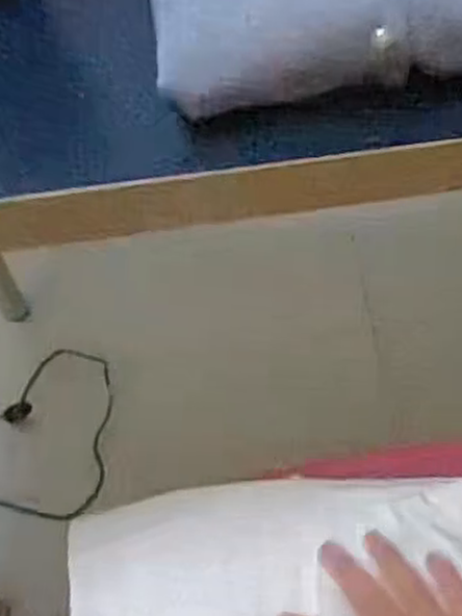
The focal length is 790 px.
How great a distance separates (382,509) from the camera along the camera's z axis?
50.7 centimetres

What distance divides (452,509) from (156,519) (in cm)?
19.9

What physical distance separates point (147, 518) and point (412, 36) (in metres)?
0.36

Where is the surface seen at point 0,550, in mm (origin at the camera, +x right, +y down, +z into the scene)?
(-313, 337, 1142)

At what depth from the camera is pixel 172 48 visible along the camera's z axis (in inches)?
14.64

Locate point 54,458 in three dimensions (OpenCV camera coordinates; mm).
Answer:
(-253, 222, 1200)

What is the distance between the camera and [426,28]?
348 millimetres

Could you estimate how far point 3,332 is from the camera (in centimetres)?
118.2

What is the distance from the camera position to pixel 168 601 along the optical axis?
519mm

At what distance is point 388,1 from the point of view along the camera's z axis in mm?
348

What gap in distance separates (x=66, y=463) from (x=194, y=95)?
92.1 centimetres

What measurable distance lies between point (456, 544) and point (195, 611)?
17.4 cm

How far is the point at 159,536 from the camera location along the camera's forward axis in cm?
53.7

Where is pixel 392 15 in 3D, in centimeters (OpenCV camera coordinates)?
(7.3, -13.1, 34.7)

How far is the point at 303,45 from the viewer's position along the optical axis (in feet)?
1.15

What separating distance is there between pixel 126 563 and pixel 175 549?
0.03 meters

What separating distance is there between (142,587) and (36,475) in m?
0.70

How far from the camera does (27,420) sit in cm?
119.2
